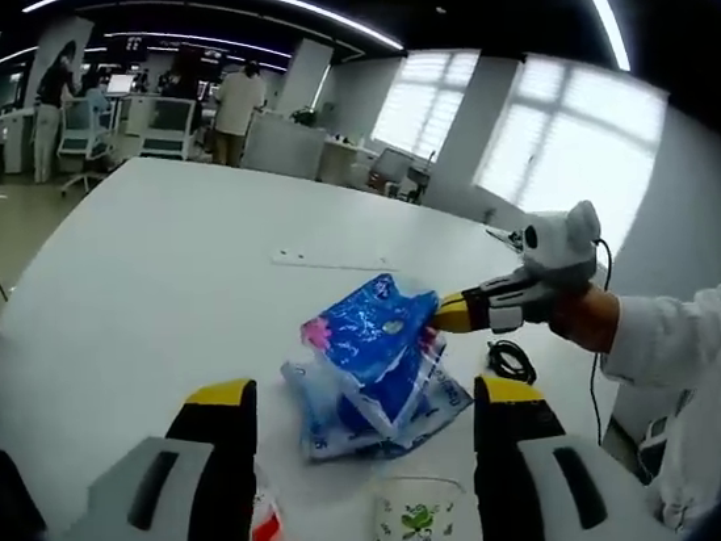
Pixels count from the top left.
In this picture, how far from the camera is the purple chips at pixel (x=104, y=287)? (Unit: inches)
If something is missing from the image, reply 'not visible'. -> not visible
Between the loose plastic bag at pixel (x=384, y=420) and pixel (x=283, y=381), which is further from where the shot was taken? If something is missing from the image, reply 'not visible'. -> That's pixel (x=283, y=381).
